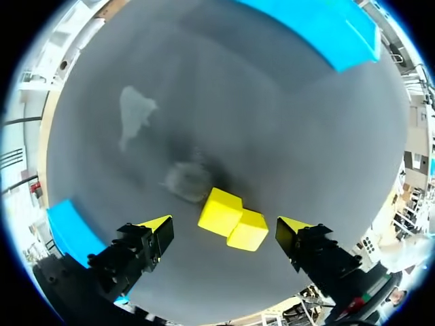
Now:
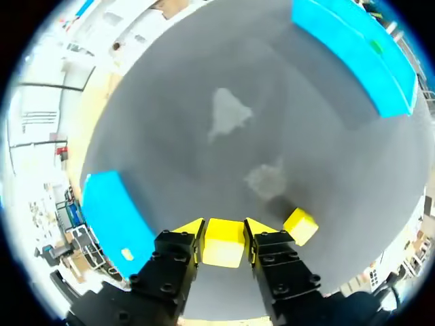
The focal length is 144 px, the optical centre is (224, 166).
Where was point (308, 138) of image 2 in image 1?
[229, 115]
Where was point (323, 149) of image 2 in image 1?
[253, 124]
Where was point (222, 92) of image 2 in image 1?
[127, 91]
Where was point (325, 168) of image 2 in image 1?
[263, 147]
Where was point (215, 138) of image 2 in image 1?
[126, 144]
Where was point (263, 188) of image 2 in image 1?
[186, 189]
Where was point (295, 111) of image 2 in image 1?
[206, 86]
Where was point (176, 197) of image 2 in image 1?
[114, 214]
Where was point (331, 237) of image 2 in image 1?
hidden
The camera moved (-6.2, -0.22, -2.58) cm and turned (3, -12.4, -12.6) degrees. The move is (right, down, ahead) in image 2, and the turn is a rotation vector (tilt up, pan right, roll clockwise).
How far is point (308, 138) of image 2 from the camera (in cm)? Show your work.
Same point in image 1: (229, 115)
Lens distortion: too large to triangulate
Depth ≈ 15.3 cm
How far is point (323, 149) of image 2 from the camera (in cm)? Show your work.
Same point in image 1: (253, 124)
Lens distortion: too large to triangulate
Depth ≈ 14.9 cm
